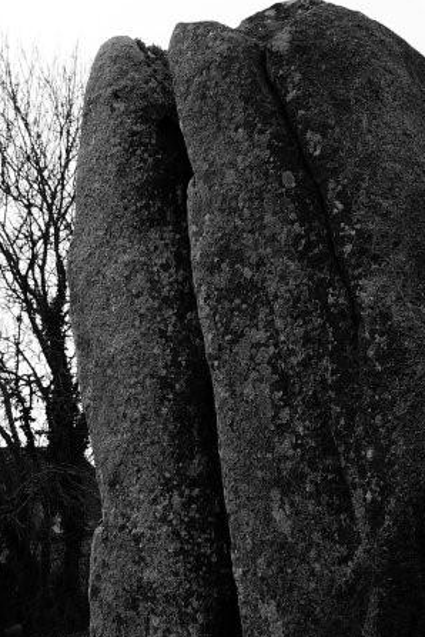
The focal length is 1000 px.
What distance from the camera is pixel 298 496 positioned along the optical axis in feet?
12.8

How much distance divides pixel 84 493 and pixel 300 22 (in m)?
13.4

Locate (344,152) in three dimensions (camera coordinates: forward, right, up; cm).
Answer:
(426, 56, 69)

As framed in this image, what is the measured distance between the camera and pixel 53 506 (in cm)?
1766

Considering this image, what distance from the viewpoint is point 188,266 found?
188 inches

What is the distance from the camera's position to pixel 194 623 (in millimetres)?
4247

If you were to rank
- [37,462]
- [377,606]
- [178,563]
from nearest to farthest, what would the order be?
[377,606] < [178,563] < [37,462]

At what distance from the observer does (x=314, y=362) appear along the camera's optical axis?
158 inches

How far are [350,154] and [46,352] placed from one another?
14.8 meters

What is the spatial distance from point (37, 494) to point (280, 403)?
13.7 metres

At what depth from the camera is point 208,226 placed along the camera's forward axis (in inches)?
173

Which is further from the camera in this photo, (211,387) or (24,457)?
(24,457)

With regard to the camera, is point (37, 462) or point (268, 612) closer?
point (268, 612)

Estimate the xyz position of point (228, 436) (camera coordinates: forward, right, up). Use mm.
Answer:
(4152, 69, -495)

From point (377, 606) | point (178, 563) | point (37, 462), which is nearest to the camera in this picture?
point (377, 606)

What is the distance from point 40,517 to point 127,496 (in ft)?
46.5

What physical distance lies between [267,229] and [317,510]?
47.4 inches

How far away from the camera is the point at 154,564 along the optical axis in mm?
4412

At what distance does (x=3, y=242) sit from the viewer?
19.1 meters

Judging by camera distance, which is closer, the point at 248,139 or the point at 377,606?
the point at 377,606

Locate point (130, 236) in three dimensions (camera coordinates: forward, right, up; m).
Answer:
(4.87, -0.40, 0.39)

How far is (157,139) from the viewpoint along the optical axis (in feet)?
16.5

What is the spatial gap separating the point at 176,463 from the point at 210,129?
4.97 feet
